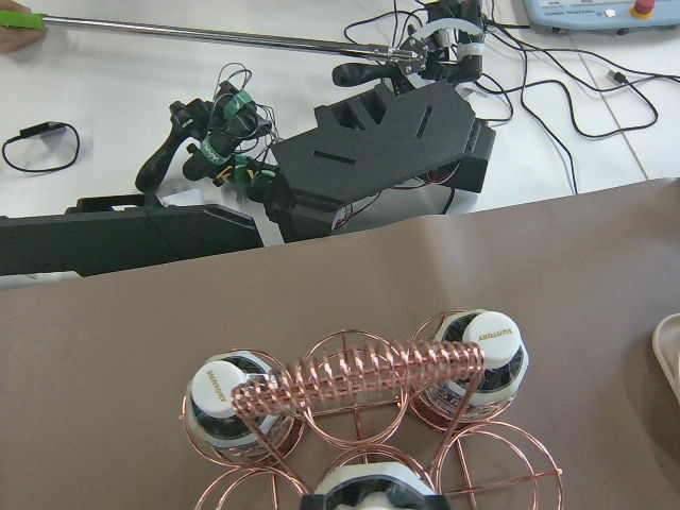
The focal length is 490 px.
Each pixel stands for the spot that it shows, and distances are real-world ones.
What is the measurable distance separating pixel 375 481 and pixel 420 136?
485 millimetres

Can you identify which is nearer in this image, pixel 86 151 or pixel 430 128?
pixel 430 128

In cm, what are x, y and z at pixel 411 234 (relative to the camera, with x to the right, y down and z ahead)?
(8.0, -2.7, 55.6)

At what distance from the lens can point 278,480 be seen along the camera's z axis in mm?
451

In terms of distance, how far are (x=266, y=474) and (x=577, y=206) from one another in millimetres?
441

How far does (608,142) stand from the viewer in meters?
0.735

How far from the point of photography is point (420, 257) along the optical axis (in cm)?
54.5

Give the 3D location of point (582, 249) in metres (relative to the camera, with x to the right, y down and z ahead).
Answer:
(0.266, -0.010, 0.543)

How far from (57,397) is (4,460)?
2.77 inches

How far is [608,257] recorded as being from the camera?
1.763 feet

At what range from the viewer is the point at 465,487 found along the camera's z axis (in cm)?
44.4

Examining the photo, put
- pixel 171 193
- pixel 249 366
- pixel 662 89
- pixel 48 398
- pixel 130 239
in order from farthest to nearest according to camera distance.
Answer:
1. pixel 662 89
2. pixel 171 193
3. pixel 130 239
4. pixel 48 398
5. pixel 249 366

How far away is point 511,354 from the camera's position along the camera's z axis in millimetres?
284

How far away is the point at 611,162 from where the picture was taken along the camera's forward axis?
71.9 cm

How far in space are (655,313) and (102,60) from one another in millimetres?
895

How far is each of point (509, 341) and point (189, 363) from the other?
0.339 metres

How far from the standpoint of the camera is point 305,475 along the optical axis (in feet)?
1.495

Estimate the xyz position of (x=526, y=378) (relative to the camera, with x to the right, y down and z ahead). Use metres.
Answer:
(0.182, 0.119, 0.484)

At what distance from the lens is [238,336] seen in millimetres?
514

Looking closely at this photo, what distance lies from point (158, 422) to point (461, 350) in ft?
1.294

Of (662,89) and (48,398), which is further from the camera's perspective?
(662,89)

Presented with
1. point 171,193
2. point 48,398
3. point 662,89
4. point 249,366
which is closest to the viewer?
point 249,366

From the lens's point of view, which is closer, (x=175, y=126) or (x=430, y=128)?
(x=430, y=128)
